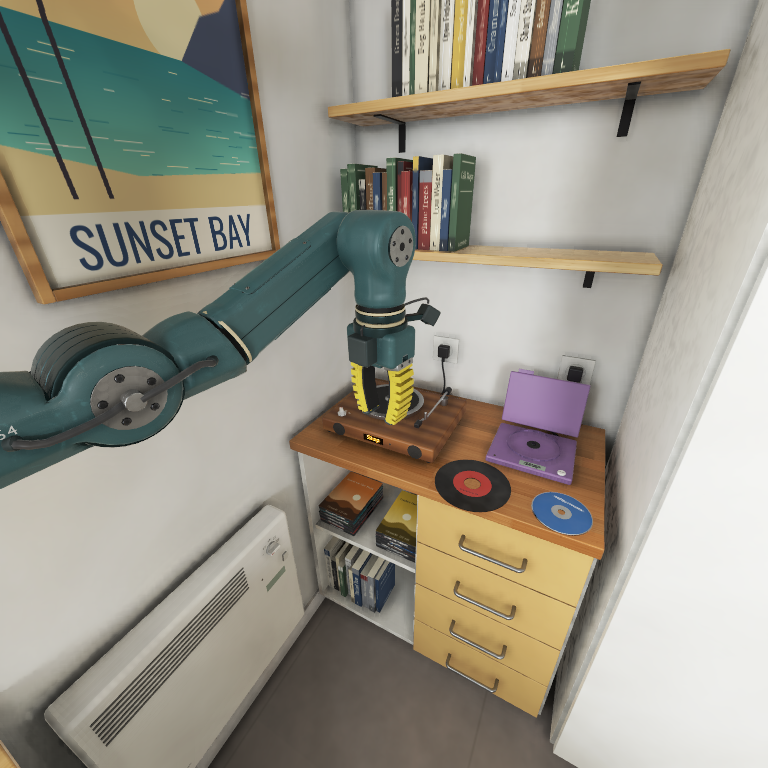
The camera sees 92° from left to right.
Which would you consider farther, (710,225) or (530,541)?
(530,541)

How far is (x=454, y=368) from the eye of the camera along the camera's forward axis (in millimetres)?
1211

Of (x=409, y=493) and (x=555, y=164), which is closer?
(x=555, y=164)

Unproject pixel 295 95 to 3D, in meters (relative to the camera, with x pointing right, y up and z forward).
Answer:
(-0.200, 0.653, 0.837)

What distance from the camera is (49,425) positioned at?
10.14 inches

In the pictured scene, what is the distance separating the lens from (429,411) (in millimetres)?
1066

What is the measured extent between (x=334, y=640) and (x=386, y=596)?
9.33 inches

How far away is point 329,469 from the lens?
123.4 cm

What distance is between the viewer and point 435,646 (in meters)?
1.13

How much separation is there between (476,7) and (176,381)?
0.90m

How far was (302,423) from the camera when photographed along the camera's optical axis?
43.70 inches

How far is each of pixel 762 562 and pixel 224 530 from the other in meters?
1.02

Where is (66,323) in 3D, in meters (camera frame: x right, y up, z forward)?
(-0.470, 0.090, 0.547)

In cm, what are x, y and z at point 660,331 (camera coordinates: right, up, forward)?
(60.2, 11.4, 80.4)

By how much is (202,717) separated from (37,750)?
0.31m

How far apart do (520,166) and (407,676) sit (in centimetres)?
154.3

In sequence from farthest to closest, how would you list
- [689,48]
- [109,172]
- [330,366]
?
[330,366]
[689,48]
[109,172]

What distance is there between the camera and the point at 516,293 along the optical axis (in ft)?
3.36

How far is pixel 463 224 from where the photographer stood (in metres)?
0.93

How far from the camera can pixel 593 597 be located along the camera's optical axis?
0.87 metres

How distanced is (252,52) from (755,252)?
2.863 feet

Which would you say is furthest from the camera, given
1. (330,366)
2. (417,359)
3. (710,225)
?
(417,359)

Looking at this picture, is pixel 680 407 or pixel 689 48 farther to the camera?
pixel 689 48
